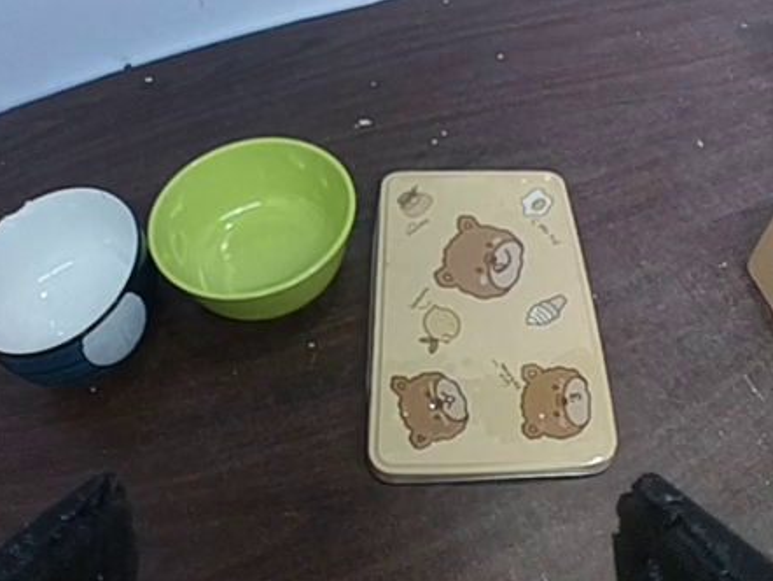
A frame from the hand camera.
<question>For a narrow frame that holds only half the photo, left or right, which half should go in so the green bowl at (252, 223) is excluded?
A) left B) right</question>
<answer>B</answer>
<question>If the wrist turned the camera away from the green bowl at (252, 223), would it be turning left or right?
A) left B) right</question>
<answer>B</answer>
